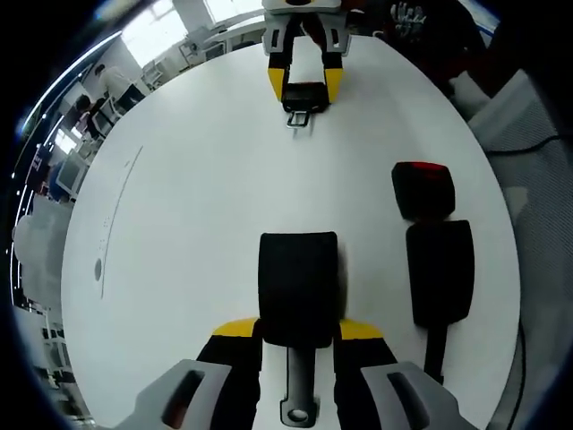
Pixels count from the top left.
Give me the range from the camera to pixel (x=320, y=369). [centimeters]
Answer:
11.4 centimeters
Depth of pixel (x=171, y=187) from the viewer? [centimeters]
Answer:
19.6 centimeters
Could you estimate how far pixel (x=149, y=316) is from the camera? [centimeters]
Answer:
14.8 centimeters
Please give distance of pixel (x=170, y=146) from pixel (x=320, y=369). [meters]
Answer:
0.341 meters
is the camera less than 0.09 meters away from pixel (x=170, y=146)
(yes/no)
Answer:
No
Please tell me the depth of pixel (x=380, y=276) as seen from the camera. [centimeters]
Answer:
12.9 centimeters
